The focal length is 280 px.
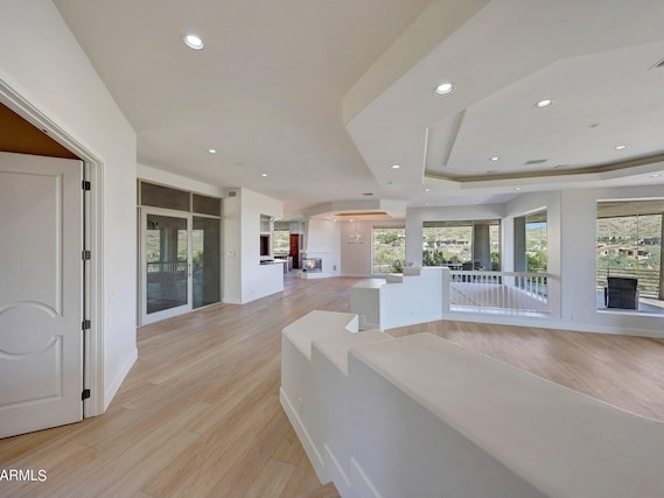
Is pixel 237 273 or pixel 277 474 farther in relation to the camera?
pixel 237 273

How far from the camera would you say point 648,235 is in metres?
5.16

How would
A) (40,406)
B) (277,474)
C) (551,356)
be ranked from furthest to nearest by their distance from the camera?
(551,356), (40,406), (277,474)

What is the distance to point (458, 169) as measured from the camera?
4882mm

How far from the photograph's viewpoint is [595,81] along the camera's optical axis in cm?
221

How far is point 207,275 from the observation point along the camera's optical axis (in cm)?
662

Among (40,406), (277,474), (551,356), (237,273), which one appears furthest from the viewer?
(237,273)

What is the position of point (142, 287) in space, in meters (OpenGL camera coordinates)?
(-3.42, -0.70, -5.06)

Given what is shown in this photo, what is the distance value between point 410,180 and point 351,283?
20.2 ft

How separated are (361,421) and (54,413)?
2.59 m

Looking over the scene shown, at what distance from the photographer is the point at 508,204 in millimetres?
8459

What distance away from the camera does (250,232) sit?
23.6 ft

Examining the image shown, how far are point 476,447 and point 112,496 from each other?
2.12m

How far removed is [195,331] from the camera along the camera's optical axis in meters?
4.69

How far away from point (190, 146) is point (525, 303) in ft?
24.3

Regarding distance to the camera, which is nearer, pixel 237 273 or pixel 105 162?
pixel 105 162

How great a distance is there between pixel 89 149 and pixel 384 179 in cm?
379

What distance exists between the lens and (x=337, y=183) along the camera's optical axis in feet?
20.5

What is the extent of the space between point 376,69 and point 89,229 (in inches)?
104

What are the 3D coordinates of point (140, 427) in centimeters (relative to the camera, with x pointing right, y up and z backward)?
(-153, -143, -223)

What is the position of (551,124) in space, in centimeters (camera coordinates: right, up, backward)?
(243, 138, -301)

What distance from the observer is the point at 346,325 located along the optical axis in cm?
262

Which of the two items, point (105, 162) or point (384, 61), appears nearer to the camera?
point (384, 61)
